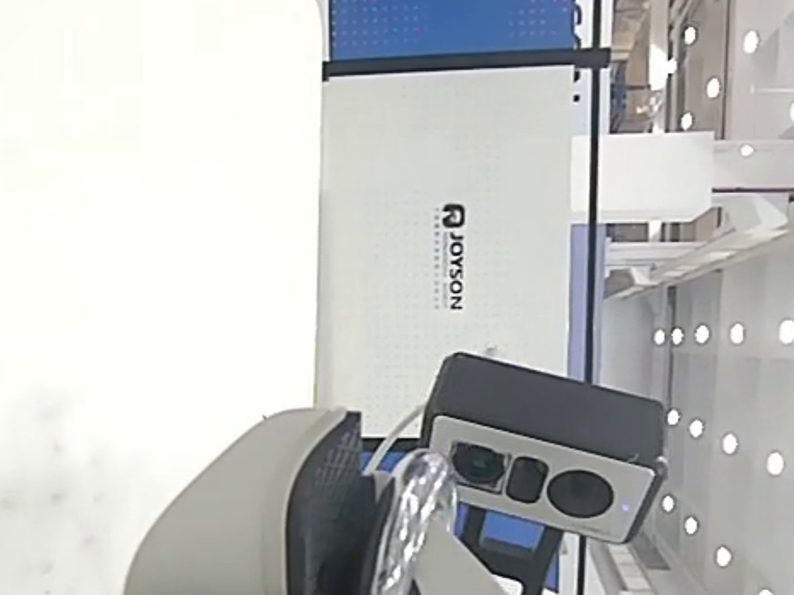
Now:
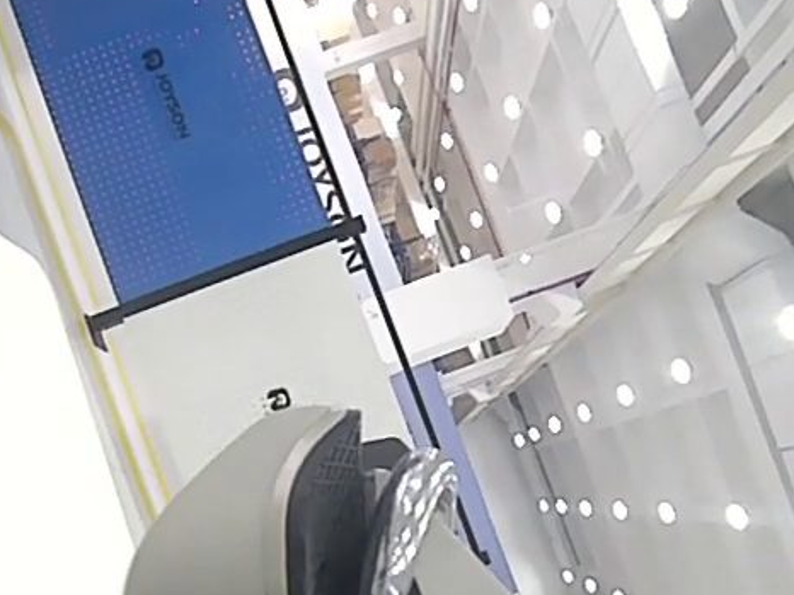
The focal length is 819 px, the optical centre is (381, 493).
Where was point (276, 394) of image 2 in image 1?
[452, 210]
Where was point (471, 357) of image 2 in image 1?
[646, 234]
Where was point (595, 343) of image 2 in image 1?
[780, 266]
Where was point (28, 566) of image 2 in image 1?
[242, 339]
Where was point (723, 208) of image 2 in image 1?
out of view
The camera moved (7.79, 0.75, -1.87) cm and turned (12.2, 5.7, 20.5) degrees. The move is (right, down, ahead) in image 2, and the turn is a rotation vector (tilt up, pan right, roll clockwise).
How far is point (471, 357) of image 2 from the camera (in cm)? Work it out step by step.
Match in image 1: (646, 234)
Lens distortion: small
With the camera's turn undone = (646, 234) rotated by (-12.2, -5.7, -20.5) degrees = (480, 360)
Shift in x = 480 - 471 = 9 px, too small to triangulate
Depth by eye ~ 668.5 cm
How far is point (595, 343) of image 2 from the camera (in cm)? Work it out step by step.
Match in image 1: (780, 266)
Lens distortion: small
With the camera's turn undone = (780, 266) rotated by (-12.2, -5.7, -20.5) degrees = (603, 348)
Shift in x = 603 - 595 = 8 px, too small to triangulate
Depth by eye ~ 650.2 cm
